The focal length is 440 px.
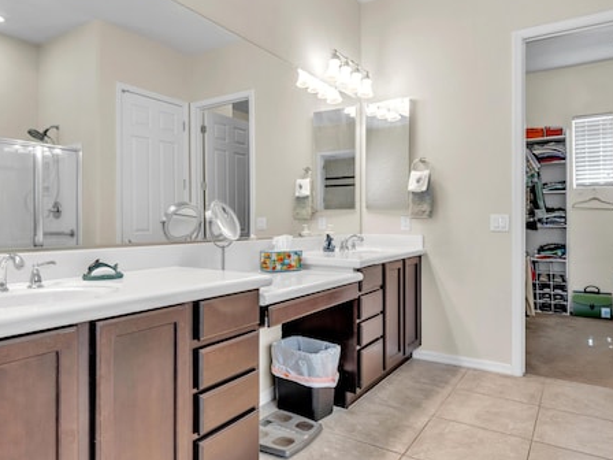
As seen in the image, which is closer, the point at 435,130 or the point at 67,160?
the point at 67,160

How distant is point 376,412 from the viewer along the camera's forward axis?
2398mm

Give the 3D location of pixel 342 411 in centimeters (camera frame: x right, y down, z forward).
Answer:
(19, 98, 239)

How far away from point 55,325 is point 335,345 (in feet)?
5.28

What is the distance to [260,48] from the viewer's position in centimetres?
257

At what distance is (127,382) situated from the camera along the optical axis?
117 centimetres

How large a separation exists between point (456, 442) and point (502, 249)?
56.7 inches

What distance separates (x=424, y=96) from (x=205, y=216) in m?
2.03

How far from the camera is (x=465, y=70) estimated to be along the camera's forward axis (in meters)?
3.18

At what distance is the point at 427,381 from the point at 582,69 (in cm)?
401

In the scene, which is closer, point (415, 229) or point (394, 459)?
point (394, 459)

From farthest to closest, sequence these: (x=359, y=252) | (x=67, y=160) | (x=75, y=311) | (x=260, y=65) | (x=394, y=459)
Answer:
(x=359, y=252) → (x=260, y=65) → (x=394, y=459) → (x=67, y=160) → (x=75, y=311)

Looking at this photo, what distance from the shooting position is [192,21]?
2.09 metres

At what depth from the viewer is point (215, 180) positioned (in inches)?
88.8

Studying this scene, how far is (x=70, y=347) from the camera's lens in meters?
1.04

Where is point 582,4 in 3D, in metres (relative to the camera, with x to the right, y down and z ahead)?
(1.72, -1.41, 2.84)

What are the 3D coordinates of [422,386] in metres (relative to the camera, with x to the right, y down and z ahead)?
(0.72, 0.98, 2.80)

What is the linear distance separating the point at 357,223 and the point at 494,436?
1.80m

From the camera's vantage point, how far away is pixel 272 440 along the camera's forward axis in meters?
2.06

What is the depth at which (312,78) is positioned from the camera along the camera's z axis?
3.10 meters

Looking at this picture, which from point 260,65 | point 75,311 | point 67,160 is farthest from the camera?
point 260,65

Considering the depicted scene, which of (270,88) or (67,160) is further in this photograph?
(270,88)

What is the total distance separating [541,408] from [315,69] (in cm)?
253
